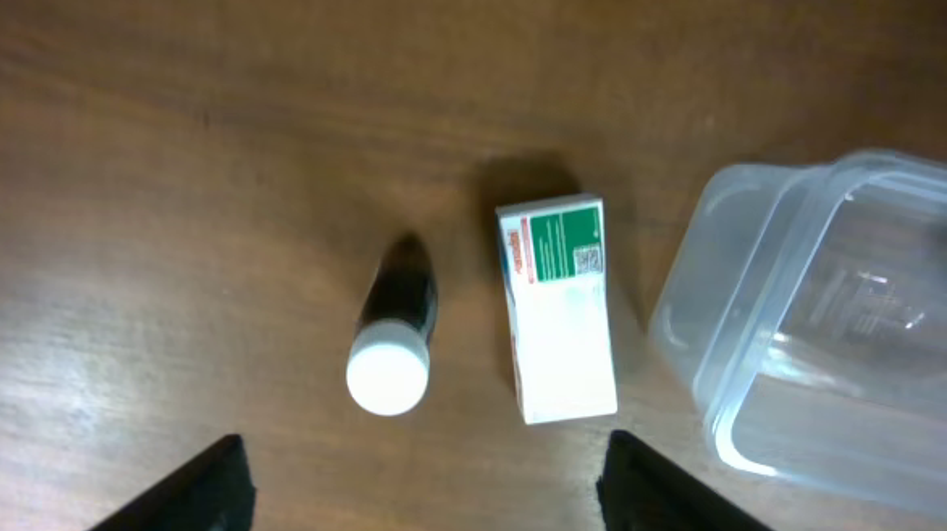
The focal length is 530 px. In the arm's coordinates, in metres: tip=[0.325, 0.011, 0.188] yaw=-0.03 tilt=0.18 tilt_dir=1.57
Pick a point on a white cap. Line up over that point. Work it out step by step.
White cap: pixel (388, 362)
Spot straight below the gripper: (433, 238)
Gap right in the picture ≈ -0.014 m
Gap up in the picture ≈ -0.022 m
Picture right, in the arm's axes = (cos(yaw), sin(yaw)) = (cos(-0.03), sin(-0.03)) = (1.000, -0.030)
Picture up, in the arm's axes = (-sin(yaw), cos(yaw)) = (0.030, 1.000)
Move = gap right · picture right + gap up · picture up = -0.014 · (1.000, -0.030) + (-0.022) · (0.030, 1.000) = (-0.015, -0.022) m
Goal = tip + move = (0.325, 0.011) + (-0.015, -0.022) = (0.310, -0.011) m
Length of the move = √((-0.015)² + (-0.022)²) = 0.027 m
Lined up already (within 0.02 m)? 0.027 ≥ 0.02, so no
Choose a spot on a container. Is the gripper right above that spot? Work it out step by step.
Container: pixel (797, 328)
Spot straight below the gripper: (433, 238)
Gap right in the picture ≈ 0.214 m
Gap up in the picture ≈ -0.052 m
Picture right, in the arm's axes = (cos(yaw), sin(yaw)) = (cos(-0.03), sin(-0.03)) = (1.000, -0.030)
Picture up, in the arm's axes = (-sin(yaw), cos(yaw)) = (0.030, 1.000)
Move = gap right · picture right + gap up · picture up = 0.214 · (1.000, -0.030) + (-0.052) · (0.030, 1.000) = (0.212, -0.058) m
Goal = tip + move = (0.325, 0.011) + (0.212, -0.058) = (0.537, -0.047) m
Length of the move = √(0.212² + (-0.058)²) = 0.220 m
Lined up (within 0.02 m)? 0.220 ≥ 0.02, so no
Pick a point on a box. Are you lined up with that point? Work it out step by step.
Box: pixel (550, 228)
Spot straight below the gripper: (433, 238)
Gap right in the picture ≈ 0.058 m
Gap up in the picture ≈ 0.012 m
Picture right, in the arm's axes = (cos(yaw), sin(yaw)) = (cos(-0.03), sin(-0.03)) = (1.000, -0.030)
Picture up, in the arm's axes = (-sin(yaw), cos(yaw)) = (0.030, 1.000)
Move = gap right · picture right + gap up · picture up = 0.058 · (1.000, -0.030) + 0.012 · (0.030, 1.000) = (0.058, 0.010) m
Goal = tip + move = (0.325, 0.011) + (0.058, 0.010) = (0.383, 0.021) m
Length of the move = √(0.058² + 0.010²) = 0.059 m
Lined up (within 0.02 m)? 0.059 ≥ 0.02, so no
